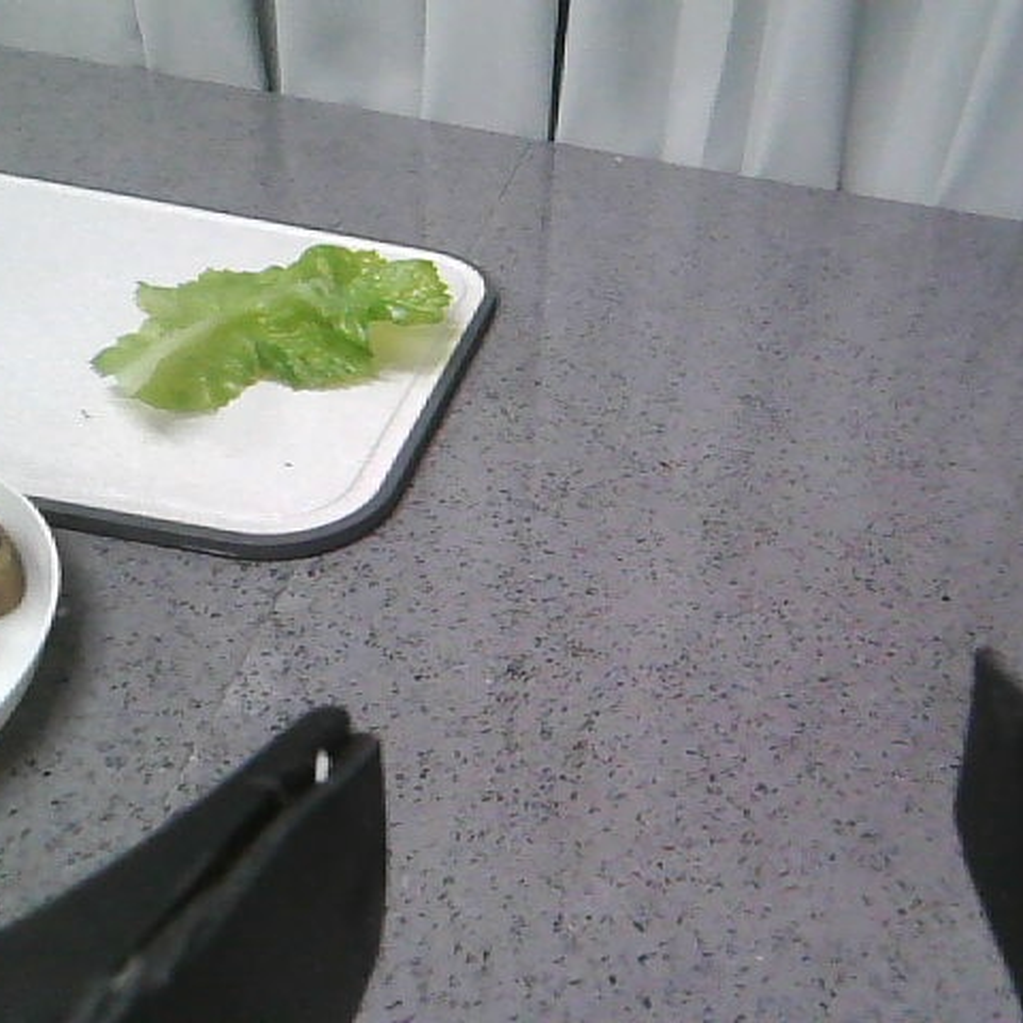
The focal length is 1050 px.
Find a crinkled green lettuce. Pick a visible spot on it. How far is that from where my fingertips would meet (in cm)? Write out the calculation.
Where the fingertips would meet: at (672, 775), depth ≈ 11.7 cm
Crinkled green lettuce: at (222, 331), depth ≈ 43.7 cm
Ahead = object depth - fingertip depth = 43.7 - 11.7 = 32.0 cm
Right of the fingertips ≈ -17.8 cm
Down from the fingertips ≈ -9.6 cm
Straight-line distance = √(ahead² + right² + down²) = √(32.0² + (-17.8)² + (-9.6)²) = 37.9 cm
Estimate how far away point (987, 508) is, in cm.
44.9
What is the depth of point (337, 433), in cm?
42.0
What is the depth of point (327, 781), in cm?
9.8
